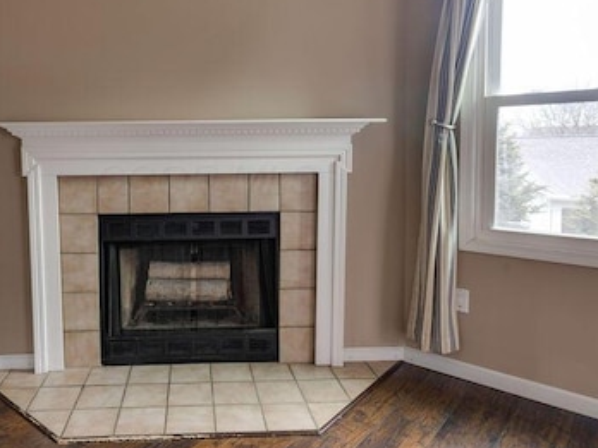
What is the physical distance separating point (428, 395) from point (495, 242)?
793mm

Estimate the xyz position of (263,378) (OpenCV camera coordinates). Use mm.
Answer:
(-203, 767, 2527)

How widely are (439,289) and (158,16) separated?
1.96 m

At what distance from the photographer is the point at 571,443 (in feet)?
7.38

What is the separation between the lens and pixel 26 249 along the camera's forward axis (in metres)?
2.32

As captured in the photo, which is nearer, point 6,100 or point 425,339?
point 6,100

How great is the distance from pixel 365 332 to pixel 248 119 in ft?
4.33

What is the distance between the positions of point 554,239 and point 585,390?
0.66 meters

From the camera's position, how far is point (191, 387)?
2.38m

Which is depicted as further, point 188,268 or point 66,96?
point 188,268

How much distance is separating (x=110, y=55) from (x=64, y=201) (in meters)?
0.79

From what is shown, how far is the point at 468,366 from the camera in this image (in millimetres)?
2707

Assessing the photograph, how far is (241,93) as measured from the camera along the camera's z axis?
2.46 metres

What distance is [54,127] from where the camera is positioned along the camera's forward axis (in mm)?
2141

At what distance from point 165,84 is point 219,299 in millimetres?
1226

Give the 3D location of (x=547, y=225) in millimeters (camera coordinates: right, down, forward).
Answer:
(1087, -11, 2475)

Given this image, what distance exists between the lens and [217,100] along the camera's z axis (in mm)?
2435

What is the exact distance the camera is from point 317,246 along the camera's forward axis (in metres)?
2.67

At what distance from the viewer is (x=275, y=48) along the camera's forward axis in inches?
97.1

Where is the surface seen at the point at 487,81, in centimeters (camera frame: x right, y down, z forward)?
(87, -70, 248)

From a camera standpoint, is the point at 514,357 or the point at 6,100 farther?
the point at 514,357
